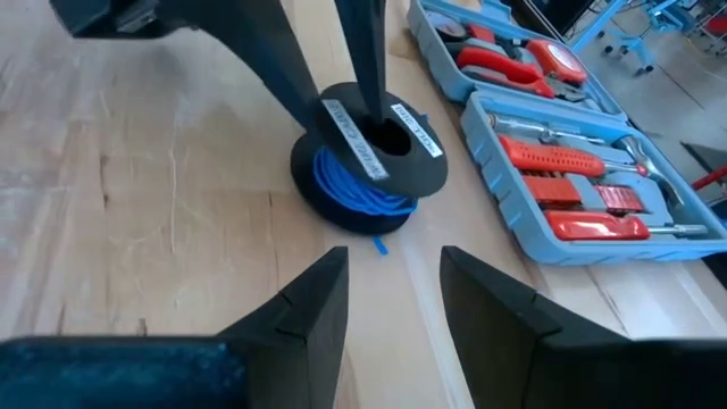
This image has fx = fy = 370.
**Question:** Fingertips to the black spool at (369, 153), what's the distance?
[A] 57 mm
[B] 34 mm
[C] 21 mm
**Answer:** [A] 57 mm

